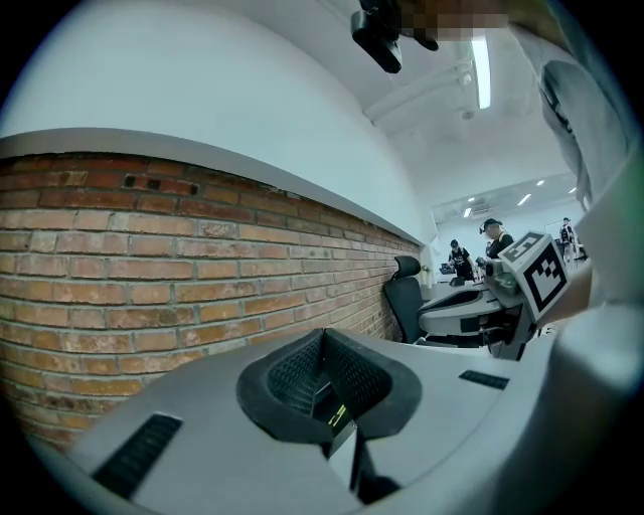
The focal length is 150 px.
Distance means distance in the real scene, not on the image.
[request] Measure how far the spot at pixel (418,232) and the spot at pixel (404,208) are from each other. Answer in a sentence.
[reply] The estimated distance from the spot at pixel (404,208) to the spot at pixel (418,232) is 0.6 m.
[request] What's the range from the camera to the spot at pixel (418,232)? Answer in a sentence.
[reply] The photo places the spot at pixel (418,232) at a depth of 2.0 m.
[request] What's nearer the camera in this picture, the spot at pixel (311,178) or the spot at pixel (404,208)? Answer in a sentence.
[reply] For the spot at pixel (311,178) versus the spot at pixel (404,208), closer to the camera is the spot at pixel (311,178).
[request] Tell me the distance from the viewpoint to the spot at pixel (389,230). Answer in a sentence.
[reply] The range from the camera to the spot at pixel (389,230) is 1.4 m.
[request] Estimate how far from the lens the spot at pixel (457,174) is. Answer in a sentence.
[reply] The distance from the camera to the spot at pixel (457,174) is 2.3 m.
[request] How far into the scene is the spot at pixel (238,195), counting from the camera? Answer in a sentence.
[reply] Looking through the camera, the spot at pixel (238,195) is about 0.5 m away.
[request] Tell me the distance from the camera to the spot at pixel (201,286). Answer in a sentence.
[reply] From the viewpoint of this photo, the spot at pixel (201,286) is 0.4 m away.
